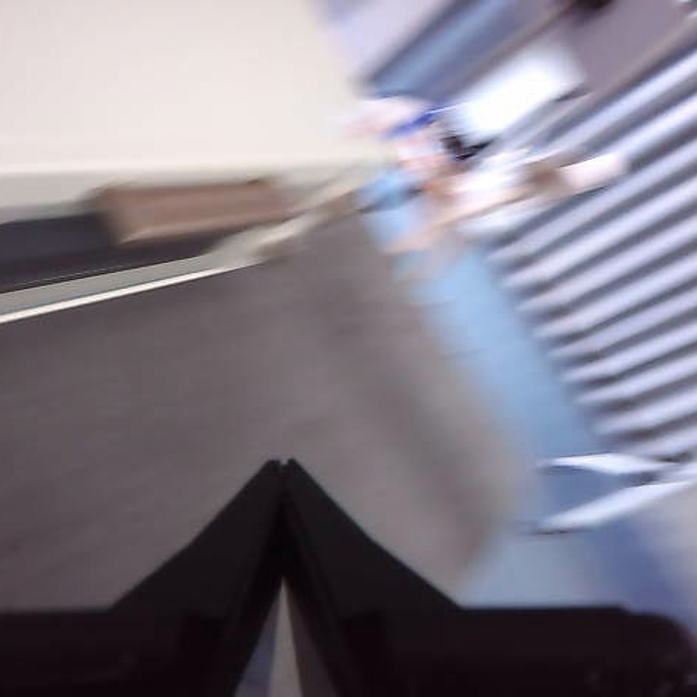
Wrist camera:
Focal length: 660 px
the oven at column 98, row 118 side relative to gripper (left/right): Left
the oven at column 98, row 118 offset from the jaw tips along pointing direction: 19 centimetres
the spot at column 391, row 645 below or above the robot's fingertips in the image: Below
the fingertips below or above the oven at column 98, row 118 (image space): Below
